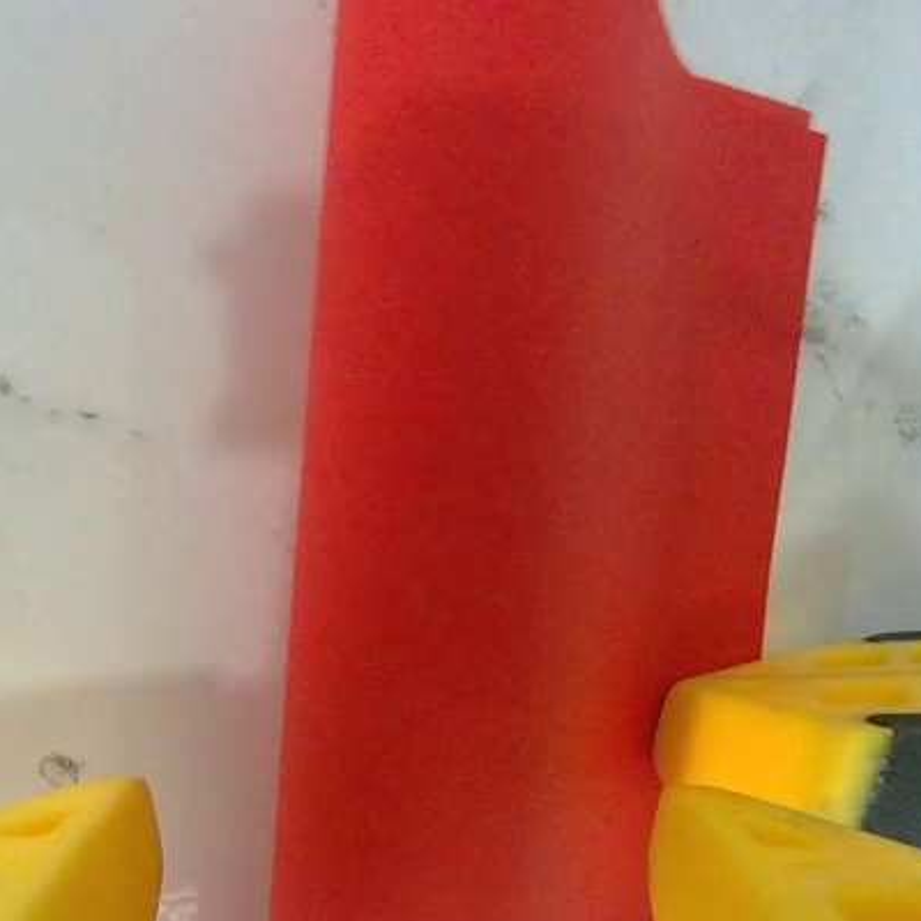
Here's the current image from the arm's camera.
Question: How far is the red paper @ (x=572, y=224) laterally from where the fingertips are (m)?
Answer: right by 0.021 meters

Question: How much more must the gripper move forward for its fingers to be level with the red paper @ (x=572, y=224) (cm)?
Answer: 5.6 centimeters

